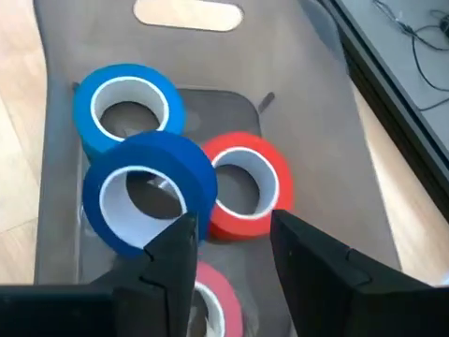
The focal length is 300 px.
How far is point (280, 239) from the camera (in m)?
0.09
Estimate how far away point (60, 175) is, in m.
0.18
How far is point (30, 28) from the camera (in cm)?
20.4
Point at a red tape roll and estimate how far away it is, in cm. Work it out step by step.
Position in the image: (212, 285)
Endpoints: (206, 304), (234, 293)
Apparent size = sqrt((234 - 206)**2 + (304 - 293)**2) = 30 px
Actual size ~ 1.5 cm
Depth = focal length * actual size / apparent size = 300 * 1.5 / 30 = 15.0 cm
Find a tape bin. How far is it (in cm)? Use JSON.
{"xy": [257, 74], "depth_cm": 23.5}
